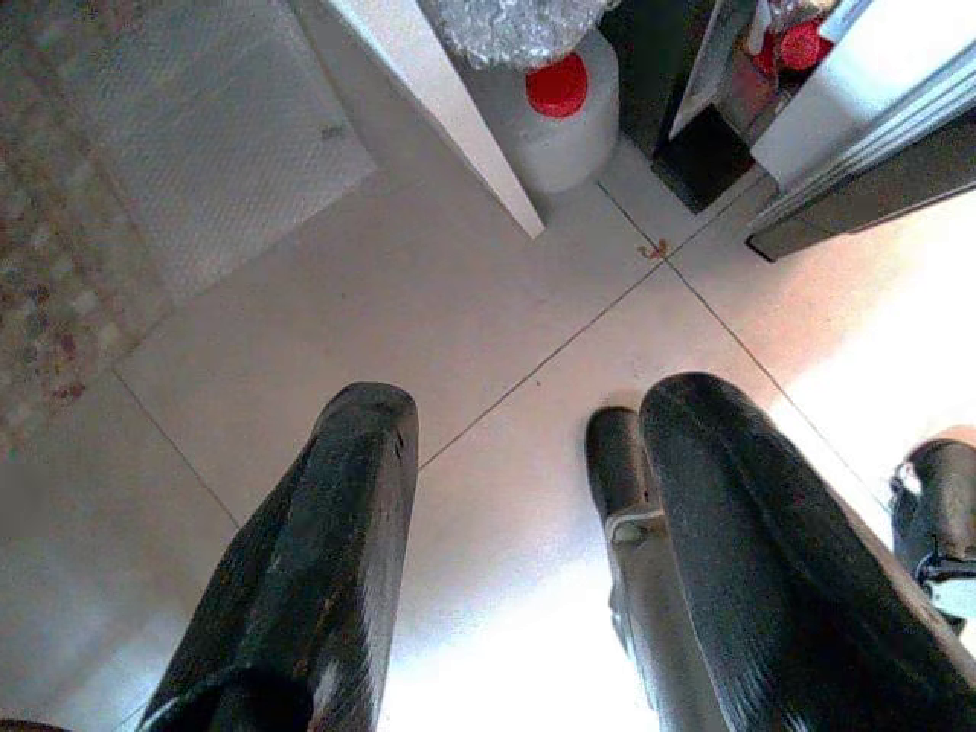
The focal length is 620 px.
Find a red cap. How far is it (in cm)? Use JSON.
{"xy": [557, 90], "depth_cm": 43.0}
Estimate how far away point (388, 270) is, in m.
0.664
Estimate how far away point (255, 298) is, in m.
0.681
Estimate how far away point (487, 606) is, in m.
0.650
